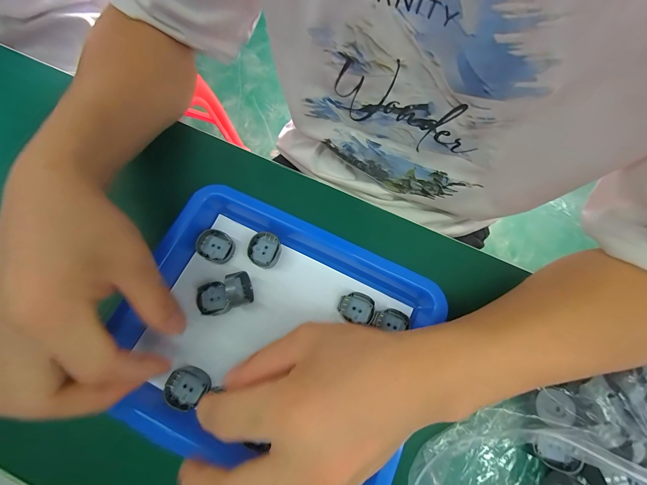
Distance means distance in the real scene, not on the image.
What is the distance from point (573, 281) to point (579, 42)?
14.6cm

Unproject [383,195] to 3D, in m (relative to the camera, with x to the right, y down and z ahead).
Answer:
(0.074, -0.058, 0.348)

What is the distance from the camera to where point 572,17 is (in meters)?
0.147

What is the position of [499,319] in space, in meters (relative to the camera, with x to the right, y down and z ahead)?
(0.108, 0.048, 0.173)

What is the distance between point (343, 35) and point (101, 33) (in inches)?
7.89

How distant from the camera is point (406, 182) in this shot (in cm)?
31.9

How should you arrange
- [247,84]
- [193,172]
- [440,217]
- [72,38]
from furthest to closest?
1. [247,84]
2. [72,38]
3. [440,217]
4. [193,172]

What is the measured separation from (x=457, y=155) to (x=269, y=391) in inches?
10.03

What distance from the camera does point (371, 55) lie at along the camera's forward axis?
22.0 cm

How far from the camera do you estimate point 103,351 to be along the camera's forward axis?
0.141m

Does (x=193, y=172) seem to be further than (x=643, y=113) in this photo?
Yes

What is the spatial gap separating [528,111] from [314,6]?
177 mm

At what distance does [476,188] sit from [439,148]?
2.18 inches

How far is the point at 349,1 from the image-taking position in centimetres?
19.3

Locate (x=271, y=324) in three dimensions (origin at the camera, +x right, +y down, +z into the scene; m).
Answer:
(-0.041, 0.065, 0.223)

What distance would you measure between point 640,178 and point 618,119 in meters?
0.043

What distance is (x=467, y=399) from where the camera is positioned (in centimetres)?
15.3

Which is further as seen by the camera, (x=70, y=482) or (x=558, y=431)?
(x=70, y=482)

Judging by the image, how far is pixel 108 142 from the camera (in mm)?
193

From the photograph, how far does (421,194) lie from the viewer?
1.042 feet

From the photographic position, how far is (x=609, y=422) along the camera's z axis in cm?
18.7

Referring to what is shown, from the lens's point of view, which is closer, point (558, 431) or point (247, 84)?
point (558, 431)

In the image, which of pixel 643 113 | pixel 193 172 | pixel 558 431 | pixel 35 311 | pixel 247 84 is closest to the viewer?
pixel 35 311
